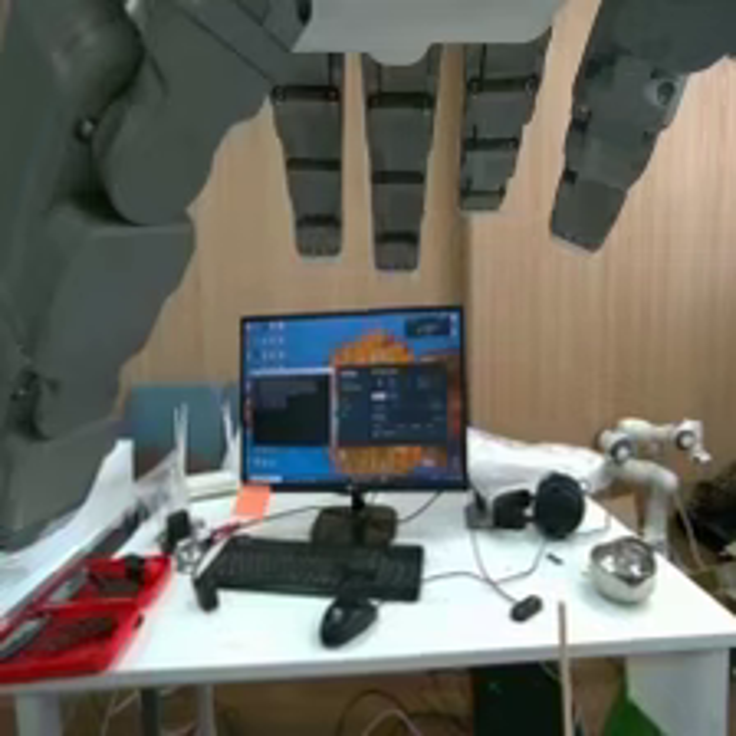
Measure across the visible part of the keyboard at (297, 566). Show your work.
Real span ~ 44.0 cm
Edge pixels: (212, 562), (422, 574)
Span in the image = sqrt((422 - 212)**2 + (574 - 562)**2) = 210 px
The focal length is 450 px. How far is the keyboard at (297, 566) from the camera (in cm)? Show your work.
Depth = focal length * real span / span in the image = 450 * 44.0 / 210 = 94.3 cm
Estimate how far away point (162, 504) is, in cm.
111.4
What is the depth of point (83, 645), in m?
0.73
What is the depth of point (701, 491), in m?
2.71
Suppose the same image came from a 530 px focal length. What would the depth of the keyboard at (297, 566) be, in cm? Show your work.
Depth = focal length * real span / span in the image = 530 * 44.0 / 210 = 111.0 cm
